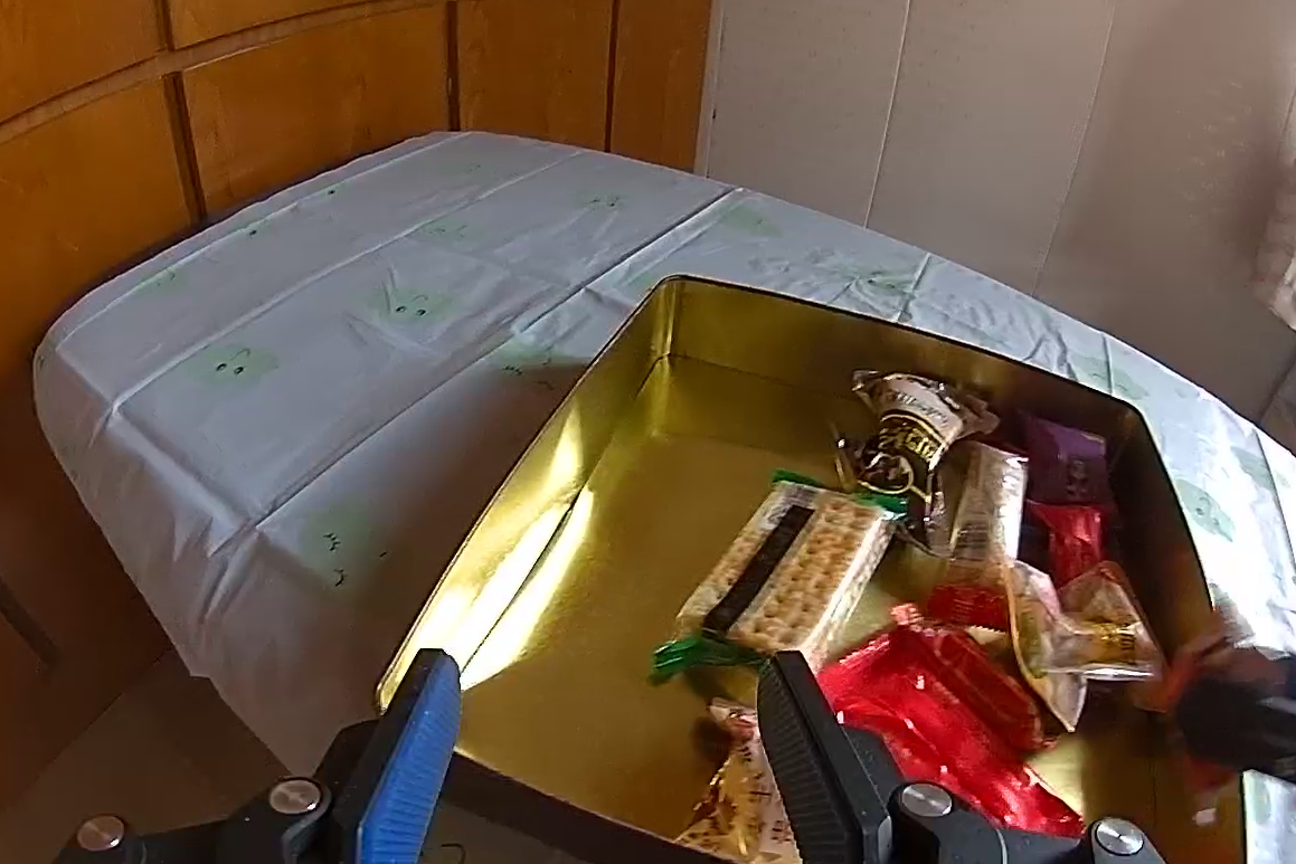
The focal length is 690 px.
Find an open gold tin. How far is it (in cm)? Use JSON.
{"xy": [523, 509], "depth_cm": 24.8}
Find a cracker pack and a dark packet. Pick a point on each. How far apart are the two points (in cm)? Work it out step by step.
Cracker pack: at (792, 565), depth ≈ 23.9 cm
Dark packet: at (909, 442), depth ≈ 27.9 cm
Offset in the image plane ≈ 8.0 cm
Depth offset = 27.9 − 23.9 = 4.0 cm
Straight-line distance = √(offset in the image plane² + depth offset²) = √(8.0² + 4.0²) = 8.9 cm
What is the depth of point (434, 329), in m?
0.389
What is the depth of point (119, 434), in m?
0.318
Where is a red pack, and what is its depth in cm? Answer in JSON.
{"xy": [937, 710], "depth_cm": 20.4}
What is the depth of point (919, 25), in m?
0.993
